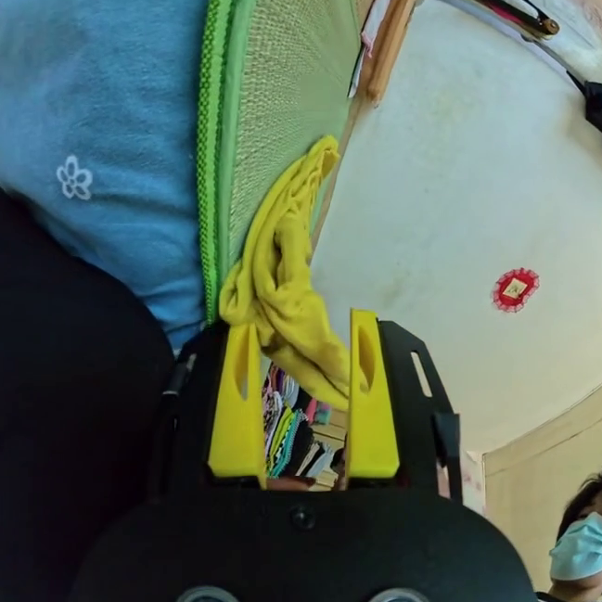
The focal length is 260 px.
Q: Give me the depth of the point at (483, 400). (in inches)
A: ~78.1in.
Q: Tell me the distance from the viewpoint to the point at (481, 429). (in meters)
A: ~2.297m.
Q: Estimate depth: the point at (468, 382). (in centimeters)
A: ~188.2cm.
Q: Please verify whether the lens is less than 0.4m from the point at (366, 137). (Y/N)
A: N.
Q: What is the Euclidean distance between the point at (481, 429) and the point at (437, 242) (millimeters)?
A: ~2413mm.
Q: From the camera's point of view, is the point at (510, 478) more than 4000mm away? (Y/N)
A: N.
